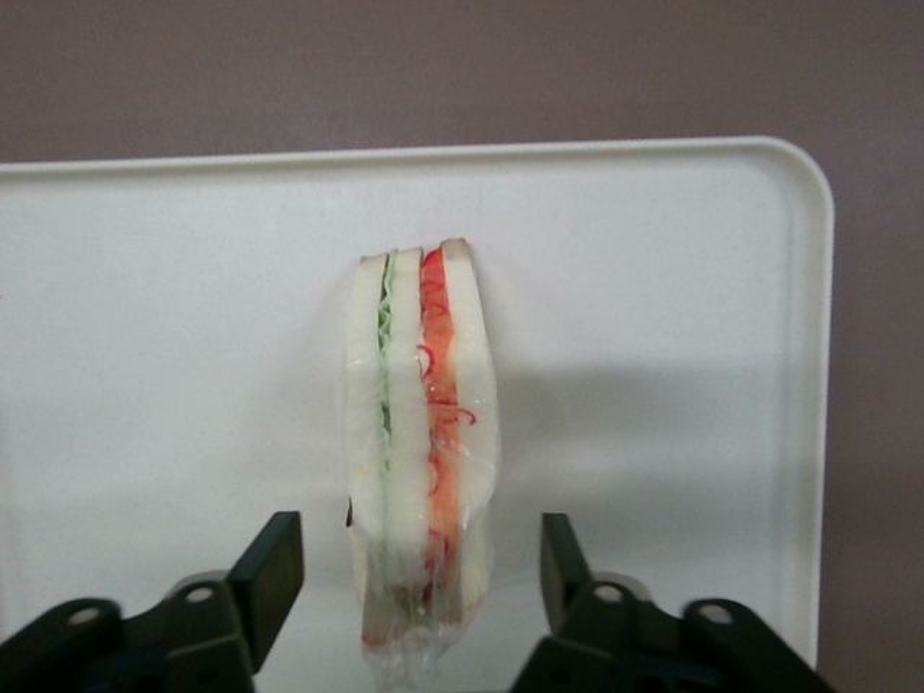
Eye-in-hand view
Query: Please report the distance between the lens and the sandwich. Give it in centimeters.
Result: 17.5 centimetres
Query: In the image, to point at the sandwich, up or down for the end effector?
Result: up
